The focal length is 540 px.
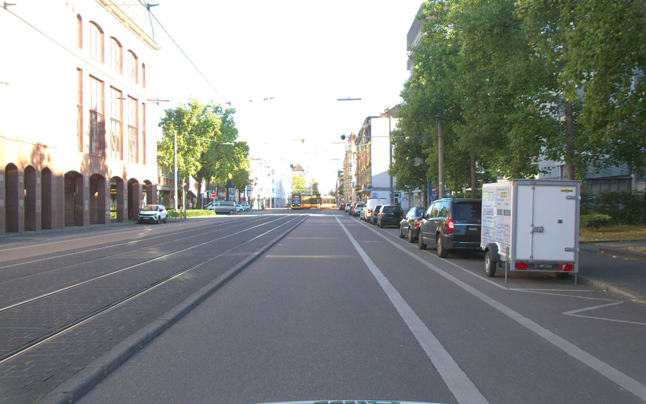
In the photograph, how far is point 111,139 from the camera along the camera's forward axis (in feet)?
141

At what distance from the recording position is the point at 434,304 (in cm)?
850

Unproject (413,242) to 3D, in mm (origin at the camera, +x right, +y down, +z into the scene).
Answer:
(3483, 1714, 22179)

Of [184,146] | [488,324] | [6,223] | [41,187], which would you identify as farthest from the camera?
[184,146]

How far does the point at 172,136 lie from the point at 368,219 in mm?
40966

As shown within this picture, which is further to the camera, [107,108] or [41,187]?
[107,108]

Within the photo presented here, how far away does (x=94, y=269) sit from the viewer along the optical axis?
12.3 metres

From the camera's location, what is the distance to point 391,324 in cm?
701

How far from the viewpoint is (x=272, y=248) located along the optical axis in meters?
18.5

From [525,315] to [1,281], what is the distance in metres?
9.66

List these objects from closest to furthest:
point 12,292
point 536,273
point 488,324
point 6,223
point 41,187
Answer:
point 488,324, point 12,292, point 536,273, point 6,223, point 41,187

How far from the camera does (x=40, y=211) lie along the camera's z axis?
31.8 meters

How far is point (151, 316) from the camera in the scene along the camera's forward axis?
6926 millimetres

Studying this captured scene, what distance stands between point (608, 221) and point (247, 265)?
708 inches

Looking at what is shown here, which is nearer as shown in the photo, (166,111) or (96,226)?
(96,226)

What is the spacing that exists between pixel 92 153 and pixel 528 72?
30.5 m

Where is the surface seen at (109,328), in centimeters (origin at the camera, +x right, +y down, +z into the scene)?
(-257, 145, 638)

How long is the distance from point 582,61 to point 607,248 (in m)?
5.71

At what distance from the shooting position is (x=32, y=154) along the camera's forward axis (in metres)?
31.1

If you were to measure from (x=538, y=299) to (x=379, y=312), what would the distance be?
3.18 m

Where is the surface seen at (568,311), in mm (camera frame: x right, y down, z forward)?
(3577, 1604, 8088)

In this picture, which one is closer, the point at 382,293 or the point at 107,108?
the point at 382,293

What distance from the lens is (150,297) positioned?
8.65 meters
